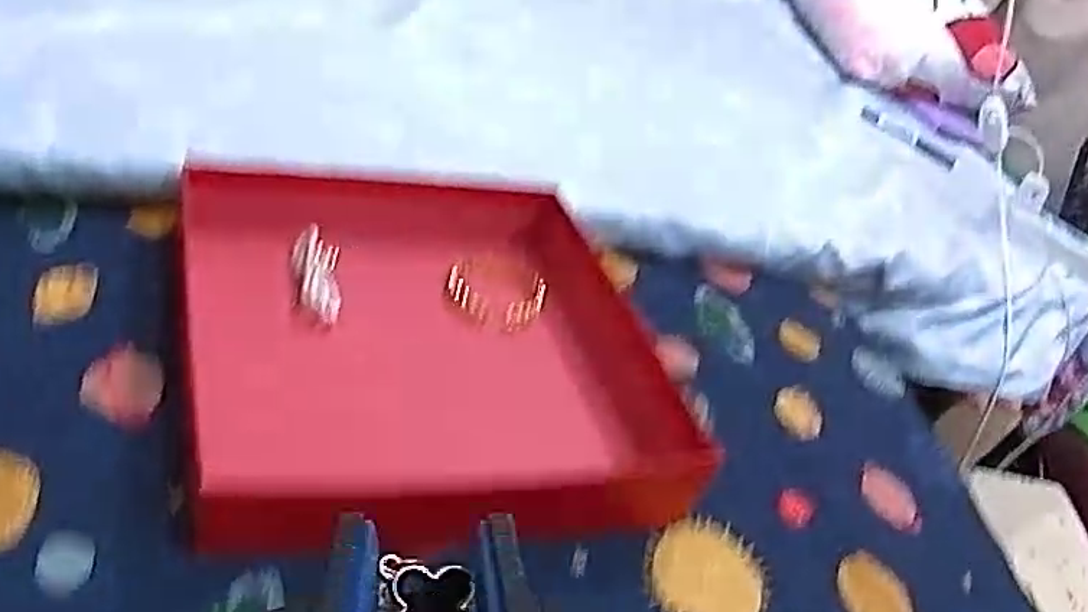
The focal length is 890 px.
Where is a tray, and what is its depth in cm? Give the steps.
Location: (410, 416)
Endpoints: (185, 359), (660, 363)
Size in pixels = sqrt((660 - 185)^2 + (363 - 359)^2) = 475 px
Physical size ≈ 24.9 cm
Distance from the camera = focal length * physical size / size in pixels = 890 * 24.9 / 475 = 46.7 cm
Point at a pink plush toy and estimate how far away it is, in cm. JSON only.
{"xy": [899, 25], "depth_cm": 105.1}
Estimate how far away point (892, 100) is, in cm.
107.3
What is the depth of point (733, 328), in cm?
58.5
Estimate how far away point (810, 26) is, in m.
1.171
